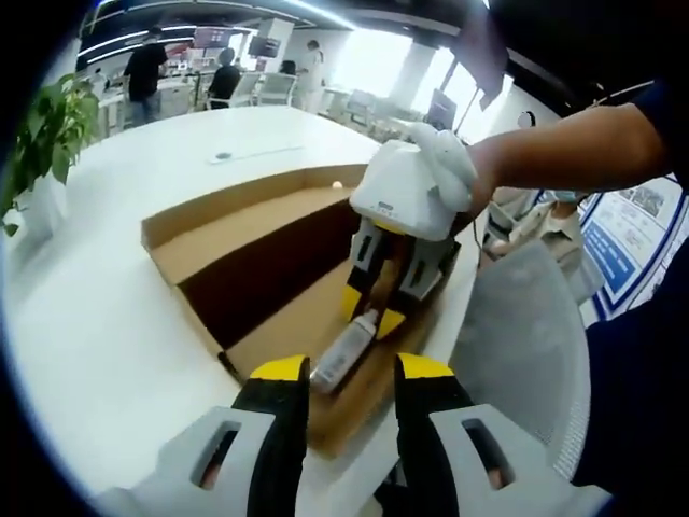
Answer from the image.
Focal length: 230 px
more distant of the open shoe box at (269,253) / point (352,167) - Point (352,167)
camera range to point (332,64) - 3.688 metres
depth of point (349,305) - 0.237 metres
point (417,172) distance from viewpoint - 0.126 metres
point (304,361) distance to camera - 0.103 metres
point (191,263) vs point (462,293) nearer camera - Point (191,263)
